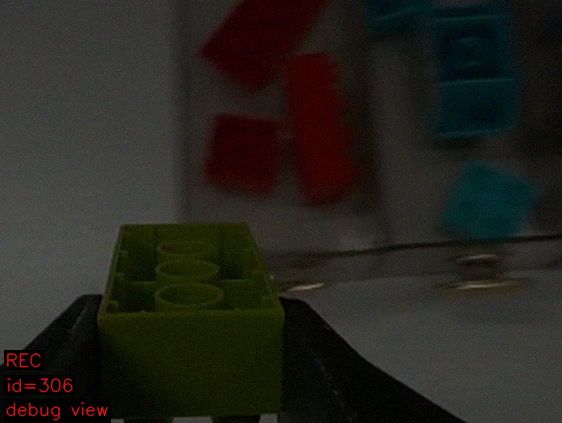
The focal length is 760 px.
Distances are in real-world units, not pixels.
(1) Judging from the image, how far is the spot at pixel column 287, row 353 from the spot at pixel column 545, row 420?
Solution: 10 in
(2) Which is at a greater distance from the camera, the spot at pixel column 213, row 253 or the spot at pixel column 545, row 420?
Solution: the spot at pixel column 545, row 420
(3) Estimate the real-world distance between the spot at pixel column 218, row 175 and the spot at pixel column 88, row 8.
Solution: 5 in
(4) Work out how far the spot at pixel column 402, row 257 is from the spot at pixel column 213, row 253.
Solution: 6 in
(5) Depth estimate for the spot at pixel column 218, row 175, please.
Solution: 14 in
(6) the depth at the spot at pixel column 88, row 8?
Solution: 15 in
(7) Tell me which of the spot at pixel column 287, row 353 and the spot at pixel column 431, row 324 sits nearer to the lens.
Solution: the spot at pixel column 287, row 353
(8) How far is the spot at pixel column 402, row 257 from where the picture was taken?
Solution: 12 in
